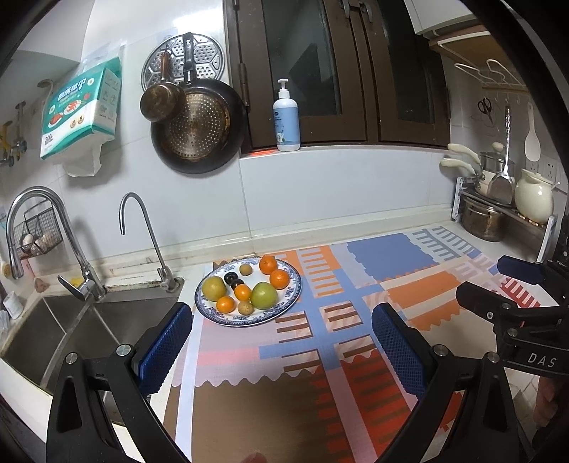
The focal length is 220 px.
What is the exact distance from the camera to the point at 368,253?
517 millimetres

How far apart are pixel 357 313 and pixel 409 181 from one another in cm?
45.7

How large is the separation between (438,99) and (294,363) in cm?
91.1

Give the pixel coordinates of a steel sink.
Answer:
(53,331)

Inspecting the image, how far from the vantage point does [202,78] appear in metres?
0.365

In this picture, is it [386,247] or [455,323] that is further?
[386,247]

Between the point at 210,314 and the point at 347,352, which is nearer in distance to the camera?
the point at 347,352

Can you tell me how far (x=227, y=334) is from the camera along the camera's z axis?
338 millimetres

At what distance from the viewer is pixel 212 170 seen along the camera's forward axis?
48.1 cm

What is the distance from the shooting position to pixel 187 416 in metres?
0.199

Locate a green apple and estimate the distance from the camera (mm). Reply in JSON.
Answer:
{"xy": [264, 295], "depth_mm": 369}

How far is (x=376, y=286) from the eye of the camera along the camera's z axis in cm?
40.3

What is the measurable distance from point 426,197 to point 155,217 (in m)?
0.819

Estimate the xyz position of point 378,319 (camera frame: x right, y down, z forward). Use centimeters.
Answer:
(5.0, 4.0, 10.1)

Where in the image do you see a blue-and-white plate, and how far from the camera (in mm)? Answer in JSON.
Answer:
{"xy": [283, 307], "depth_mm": 368}

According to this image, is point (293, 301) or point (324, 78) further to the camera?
point (324, 78)

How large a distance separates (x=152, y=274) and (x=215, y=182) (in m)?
0.314

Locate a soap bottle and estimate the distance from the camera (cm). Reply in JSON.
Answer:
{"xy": [286, 121], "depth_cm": 46.1}

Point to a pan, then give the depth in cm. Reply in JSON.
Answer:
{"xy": [197, 132], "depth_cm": 39.7}

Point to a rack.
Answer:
(505, 209)

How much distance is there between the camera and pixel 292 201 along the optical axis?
54.6 cm

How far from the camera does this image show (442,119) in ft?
1.787

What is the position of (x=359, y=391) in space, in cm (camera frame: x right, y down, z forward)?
(10.0, 19.2, 22.1)
